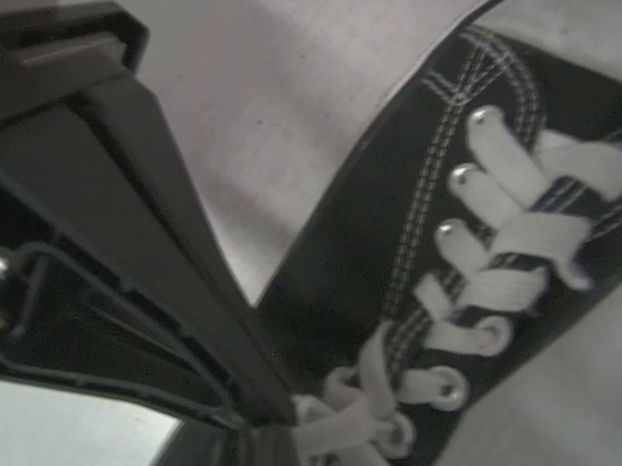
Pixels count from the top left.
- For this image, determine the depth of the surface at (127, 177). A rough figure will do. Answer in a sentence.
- The surface at (127, 177) is at a depth of 0.09 meters.
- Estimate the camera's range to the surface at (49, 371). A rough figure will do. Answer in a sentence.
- The range from the camera to the surface at (49, 371) is 0.10 meters.
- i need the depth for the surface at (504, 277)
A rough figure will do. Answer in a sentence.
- The image puts the surface at (504, 277) at a depth of 0.12 meters.
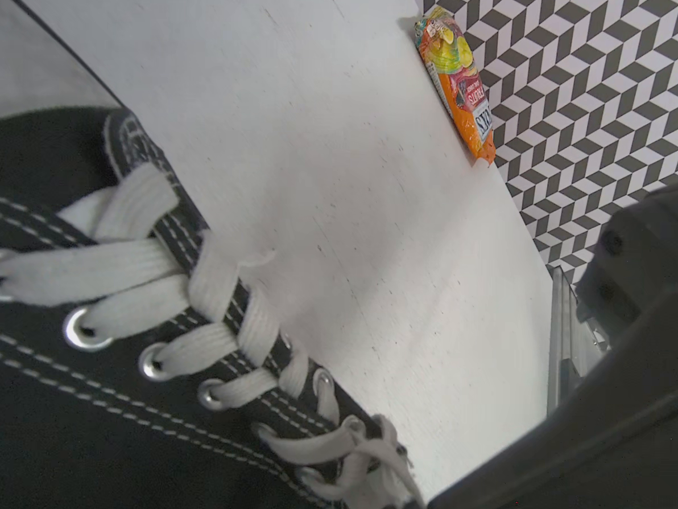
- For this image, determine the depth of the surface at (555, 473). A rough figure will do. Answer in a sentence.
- The surface at (555, 473) is at a depth of 0.08 meters.
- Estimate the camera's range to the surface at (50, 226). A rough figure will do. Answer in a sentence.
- The range from the camera to the surface at (50, 226) is 0.09 meters.
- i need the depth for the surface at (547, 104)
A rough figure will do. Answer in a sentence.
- The image puts the surface at (547, 104) at a depth of 0.51 meters.
